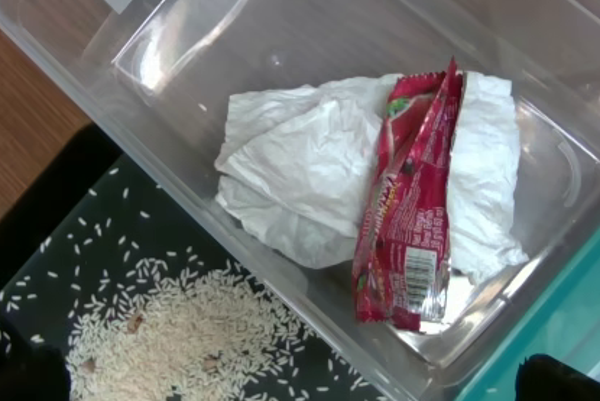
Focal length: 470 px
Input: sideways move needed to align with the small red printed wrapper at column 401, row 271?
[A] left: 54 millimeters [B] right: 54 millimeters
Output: B
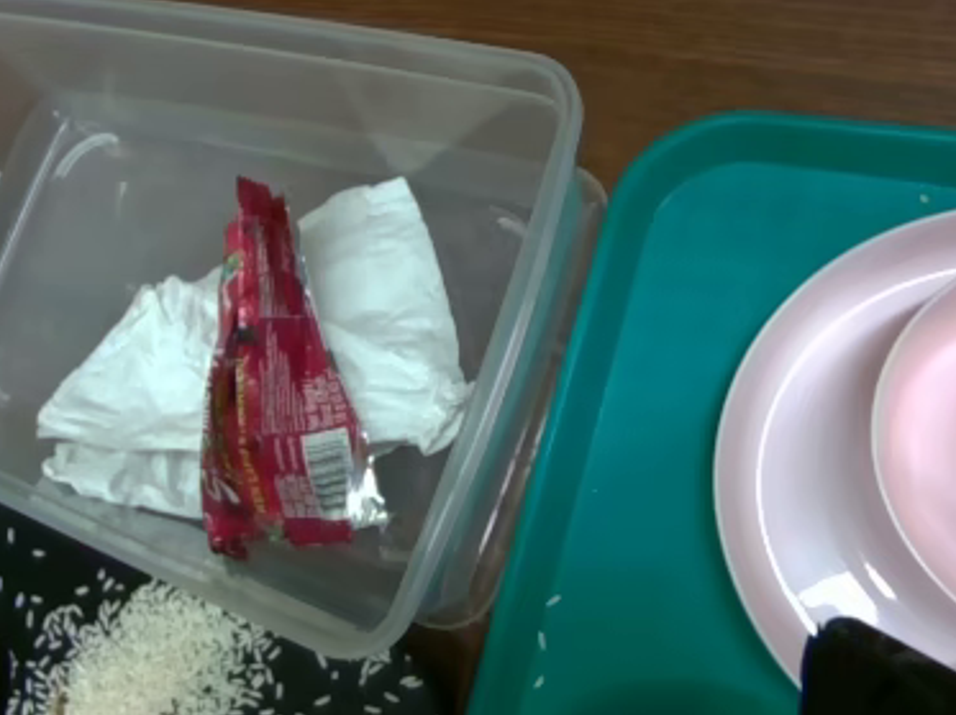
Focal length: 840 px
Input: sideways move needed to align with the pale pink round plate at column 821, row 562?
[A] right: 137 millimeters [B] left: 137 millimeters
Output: A
